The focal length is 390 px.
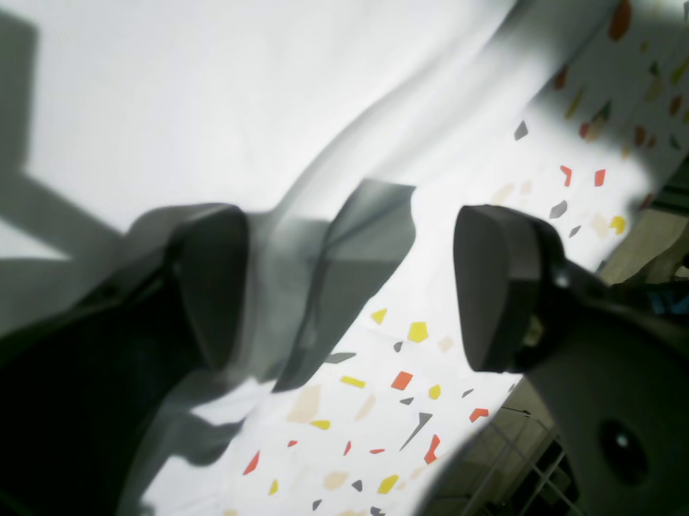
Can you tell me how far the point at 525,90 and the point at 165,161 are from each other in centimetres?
11.3

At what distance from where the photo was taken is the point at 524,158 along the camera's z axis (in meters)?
0.140

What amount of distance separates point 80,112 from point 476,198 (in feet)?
0.389

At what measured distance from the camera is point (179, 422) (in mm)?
123

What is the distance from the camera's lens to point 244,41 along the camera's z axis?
3.78 inches

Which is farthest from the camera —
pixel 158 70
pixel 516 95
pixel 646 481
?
pixel 516 95

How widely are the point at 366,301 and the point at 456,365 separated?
0.064 meters

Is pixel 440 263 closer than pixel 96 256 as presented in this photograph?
No

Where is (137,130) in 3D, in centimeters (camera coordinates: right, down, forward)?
(-5.0, -3.1, 9.6)

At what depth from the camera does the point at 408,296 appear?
149 mm

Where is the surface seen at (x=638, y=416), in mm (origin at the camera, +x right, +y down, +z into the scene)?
(46, 25, 59)

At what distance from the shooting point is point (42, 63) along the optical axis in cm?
8.5

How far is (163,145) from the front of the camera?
3.92 inches

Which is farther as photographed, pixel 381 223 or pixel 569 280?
pixel 381 223

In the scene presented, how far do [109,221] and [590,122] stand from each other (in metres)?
0.163

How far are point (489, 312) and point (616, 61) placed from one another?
11.9cm

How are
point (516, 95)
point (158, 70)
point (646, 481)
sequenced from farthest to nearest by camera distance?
1. point (516, 95)
2. point (158, 70)
3. point (646, 481)

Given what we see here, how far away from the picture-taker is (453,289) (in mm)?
155

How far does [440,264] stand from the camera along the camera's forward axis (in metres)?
0.147

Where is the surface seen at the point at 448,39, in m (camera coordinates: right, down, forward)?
(0.030, -0.064, 0.112)

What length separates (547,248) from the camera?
72mm

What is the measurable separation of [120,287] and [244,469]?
4.66 inches

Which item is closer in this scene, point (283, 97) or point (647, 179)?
point (283, 97)
